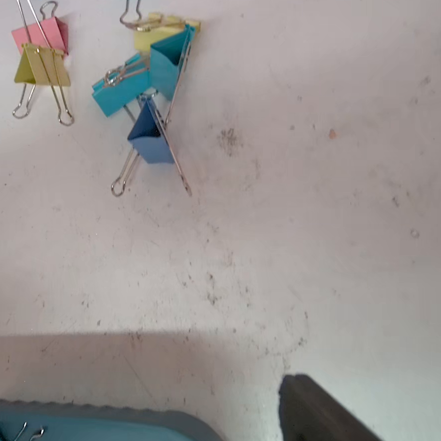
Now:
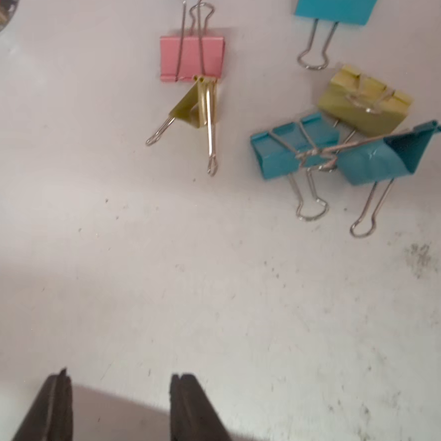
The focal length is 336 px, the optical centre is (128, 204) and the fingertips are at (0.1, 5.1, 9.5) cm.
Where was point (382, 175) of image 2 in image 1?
[174, 80]
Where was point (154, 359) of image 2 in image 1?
[45, 292]
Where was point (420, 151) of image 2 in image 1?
[180, 48]
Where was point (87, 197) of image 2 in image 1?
out of view
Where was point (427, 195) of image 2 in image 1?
[226, 90]
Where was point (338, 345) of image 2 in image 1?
[182, 229]
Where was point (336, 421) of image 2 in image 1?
[190, 294]
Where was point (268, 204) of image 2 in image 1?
[115, 135]
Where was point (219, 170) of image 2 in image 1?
[76, 121]
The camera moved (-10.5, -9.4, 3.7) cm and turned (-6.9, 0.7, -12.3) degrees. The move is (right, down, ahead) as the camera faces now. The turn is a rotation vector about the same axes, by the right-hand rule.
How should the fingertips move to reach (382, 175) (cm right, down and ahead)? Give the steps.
Match in image 1: (174, 80)
Lens distortion: small
With the camera's turn undone = (174, 80) rotated by (6.9, -0.7, 12.3) degrees = (203, 45)
Disparity in x = 203 - 382 = -179 px
Pixels from centre = 203 - 128 = 75 px
Depth = (focal length * move right - pixels from centre * move ahead) / disparity = (336 * (-10.5) - 75 * 3.7) / (-179) = (-3528 - 277.5) / (-179) = -3805.5 / (-179) = 21.3 cm
Right of the camera ~ 16.2 cm
Down from the camera ~ -1.7 cm
From the fingertips = (right, down, depth) - fingertips = (16.2, -1.7, 21.3) - (0.1, 5.1, 9.5) = (16.1, -6.8, 11.8) cm
Between the fingers? no
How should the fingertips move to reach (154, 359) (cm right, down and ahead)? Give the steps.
Match in image 1: (45, 292)
Lens distortion: small
With the camera's turn undone = (45, 292) rotated by (6.9, -0.7, 12.3) degrees = (30, 231)
Disparity in y = 231 - 359 = -128 px
Pixels from centre = 231 - 204 = 27 px
Depth = (focal length * move down - pixels from centre * move ahead) / disparity = (336 * (-9.4) - 27 * 3.7) / (-128) = (-3158.4 - 99.9) / (-128) = -3258.3 / (-128) = 25.5 cm
Right of the camera ~ 2.0 cm
Down from the camera ~ 11.0 cm
From the fingertips = (right, down, depth) - fingertips = (2.0, 11.0, 25.5) - (0.1, 5.1, 9.5) = (1.9, 5.9, 16.0) cm
Between the fingers? no
